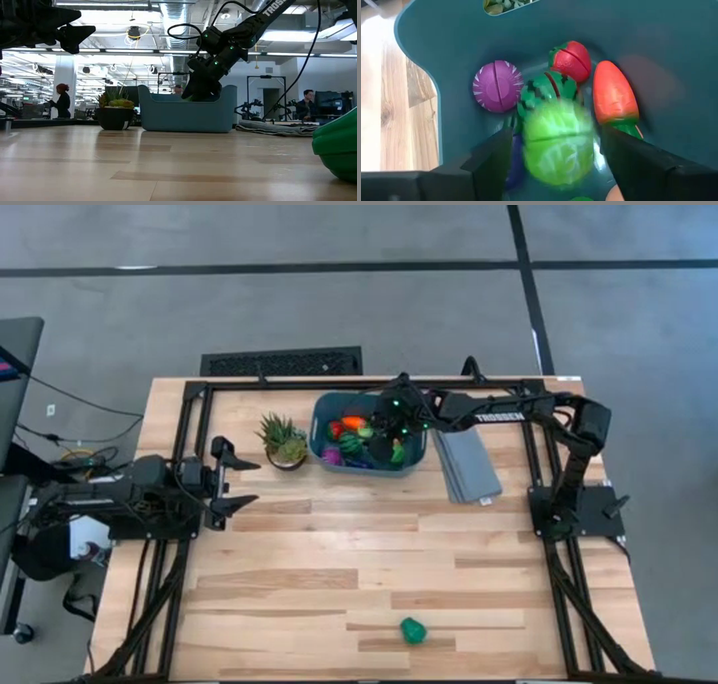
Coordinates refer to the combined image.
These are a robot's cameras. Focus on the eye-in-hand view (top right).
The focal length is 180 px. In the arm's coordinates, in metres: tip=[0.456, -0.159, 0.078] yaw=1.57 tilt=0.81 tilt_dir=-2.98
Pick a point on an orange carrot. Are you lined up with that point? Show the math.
Orange carrot: at (615, 95)
Going straight down, the gripper lands at: (558, 132)
Offset right in the image ≈ 0.048 m
Offset up in the image ≈ 0.043 m
Image right, in the arm's axes = (cos(yaw), sin(yaw)) = (cos(1.57), sin(1.57)) = (0.001, 1.000)
Image up, in the arm's axes = (-sin(yaw), cos(yaw)) = (-1.000, 0.001)
Move = offset right · image right + offset up · image up = 0.048 · (0.001, 1.000) + 0.043 · (-1.000, 0.001) = (-0.043, 0.048) m
New position = tip + move = (0.456, -0.159) + (-0.043, 0.048) = (0.413, -0.111) m
Length of the move = √((-0.043)² + 0.048²) = 0.064 m
Lined up (within 0.02 m)? 0.064 ≥ 0.02, so no
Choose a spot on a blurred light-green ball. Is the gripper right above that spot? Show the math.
Blurred light-green ball: at (559, 141)
Going straight down, the gripper lands at: (558, 132)
Offset right in the image ≈ 0.001 m
Offset up in the image ≈ -0.007 m
Image right, in the arm's axes = (cos(yaw), sin(yaw)) = (cos(1.57), sin(1.57)) = (0.001, 1.000)
Image up, in the arm's axes = (-sin(yaw), cos(yaw)) = (-1.000, 0.001)
Move = offset right · image right + offset up · image up = 0.001 · (0.001, 1.000) + (-0.007) · (-1.000, 0.001) = (0.007, 0.001) m
New position = tip + move = (0.456, -0.159) + (0.007, 0.001) = (0.463, -0.158) m
Length of the move = √(0.007² + 0.001²) = 0.007 m
Lined up (within 0.02 m)? 0.007 < 0.02, so yes
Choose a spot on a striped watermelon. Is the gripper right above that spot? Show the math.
Striped watermelon: at (548, 89)
Going straight down, the gripper lands at: (558, 132)
Offset right in the image ≈ -0.009 m
Offset up in the image ≈ 0.043 m
Image right, in the arm's axes = (cos(yaw), sin(yaw)) = (cos(1.57), sin(1.57)) = (0.001, 1.000)
Image up, in the arm's axes = (-sin(yaw), cos(yaw)) = (-1.000, 0.001)
Move = offset right · image right + offset up · image up = -0.009 · (0.001, 1.000) + 0.043 · (-1.000, 0.001) = (-0.043, -0.009) m
New position = tip + move = (0.456, -0.159) + (-0.043, -0.009) = (0.413, -0.168) m
Length of the move = √((-0.043)² + (-0.009)²) = 0.044 m
Lined up (within 0.02 m)? 0.044 ≥ 0.02, so no
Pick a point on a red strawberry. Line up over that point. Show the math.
Red strawberry: at (572, 59)
Going straight down, the gripper lands at: (558, 132)
Offset right in the image ≈ 0.014 m
Offset up in the image ≈ 0.085 m
Image right, in the arm's axes = (cos(yaw), sin(yaw)) = (cos(1.57), sin(1.57)) = (0.001, 1.000)
Image up, in the arm's axes = (-sin(yaw), cos(yaw)) = (-1.000, 0.001)
Move = offset right · image right + offset up · image up = 0.014 · (0.001, 1.000) + 0.085 · (-1.000, 0.001) = (-0.085, 0.014) m
New position = tip + move = (0.456, -0.159) + (-0.085, 0.014) = (0.371, -0.145) m
Length of the move = √((-0.085)² + 0.014²) = 0.086 m
Lined up to begin with (within 0.02 m)? 0.086 ≥ 0.02, so no
